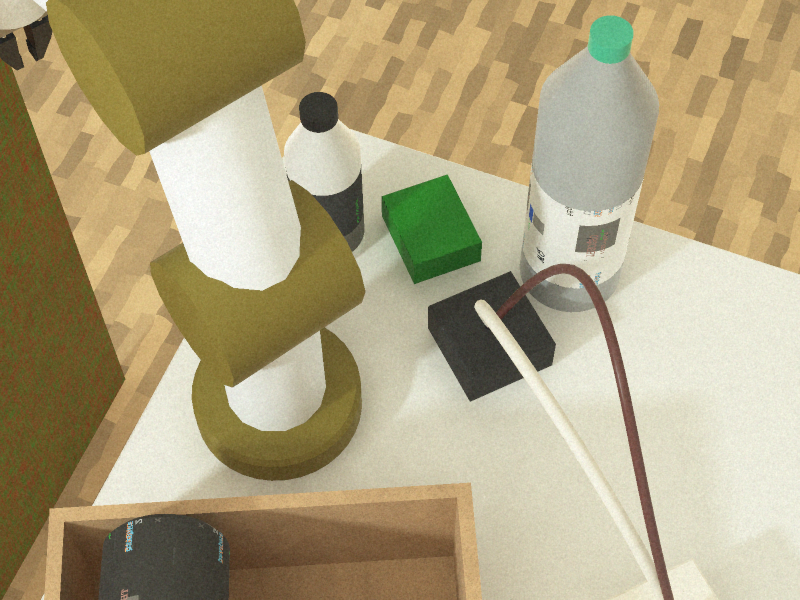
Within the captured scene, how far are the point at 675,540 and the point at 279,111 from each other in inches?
54.64

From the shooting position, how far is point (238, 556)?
1117 mm

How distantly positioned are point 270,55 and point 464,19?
166.5 centimetres

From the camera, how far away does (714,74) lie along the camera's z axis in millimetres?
2416

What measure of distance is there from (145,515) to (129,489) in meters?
0.145

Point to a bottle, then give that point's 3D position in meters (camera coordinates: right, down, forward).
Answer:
(328, 165), at (-0.057, -0.106, 1.162)

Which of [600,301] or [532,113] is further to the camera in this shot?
[532,113]

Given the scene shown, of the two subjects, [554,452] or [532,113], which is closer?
[554,452]

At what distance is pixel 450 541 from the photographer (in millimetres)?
1118

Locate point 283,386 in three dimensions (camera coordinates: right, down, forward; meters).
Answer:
(-0.088, 0.065, 1.103)

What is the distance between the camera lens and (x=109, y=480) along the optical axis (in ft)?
3.881

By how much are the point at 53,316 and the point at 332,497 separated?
881 millimetres

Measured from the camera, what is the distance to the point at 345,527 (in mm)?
1080

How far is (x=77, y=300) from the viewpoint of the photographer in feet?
6.176

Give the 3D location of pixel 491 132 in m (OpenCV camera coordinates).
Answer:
(0.147, -0.269, 2.359)

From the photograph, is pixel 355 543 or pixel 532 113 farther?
pixel 532 113

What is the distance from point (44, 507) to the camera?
78.93 inches

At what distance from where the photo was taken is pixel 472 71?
2422 millimetres
